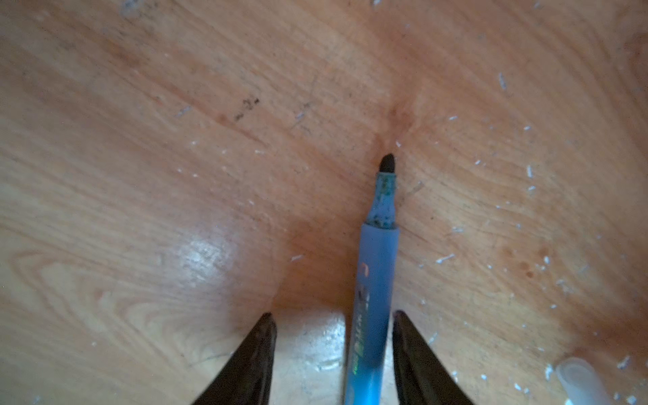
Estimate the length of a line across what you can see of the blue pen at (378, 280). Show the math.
Actual size: about 1.4 cm
Opposite edges: (356, 278), (392, 282)
Size in the image = sqrt((392 - 356)^2 + (282 - 278)^2) = 36 px
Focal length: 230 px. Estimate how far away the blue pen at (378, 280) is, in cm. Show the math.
Depth = focal length * actual size / size in the image = 230 * 1.4 / 36 = 8.9 cm
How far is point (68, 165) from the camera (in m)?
0.08
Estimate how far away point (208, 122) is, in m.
0.09
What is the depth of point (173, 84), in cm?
8.4
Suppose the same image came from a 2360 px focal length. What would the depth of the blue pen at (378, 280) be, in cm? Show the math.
Depth = focal length * actual size / size in the image = 2360 * 1.4 / 36 = 91.8 cm
